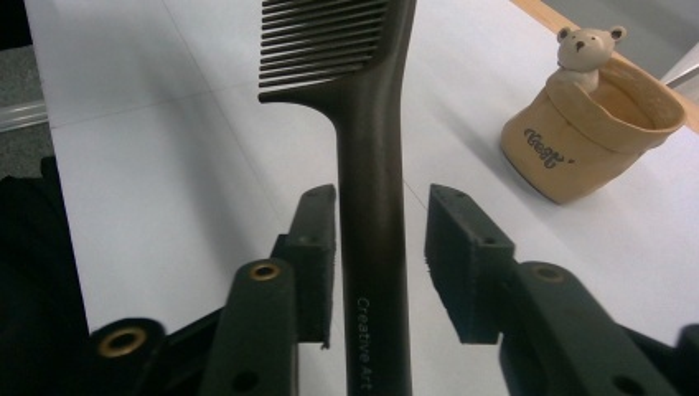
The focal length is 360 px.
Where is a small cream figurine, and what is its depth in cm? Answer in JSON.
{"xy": [586, 48], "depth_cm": 20.6}
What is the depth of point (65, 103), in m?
0.252
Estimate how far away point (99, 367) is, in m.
0.052
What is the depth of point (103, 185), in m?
0.220
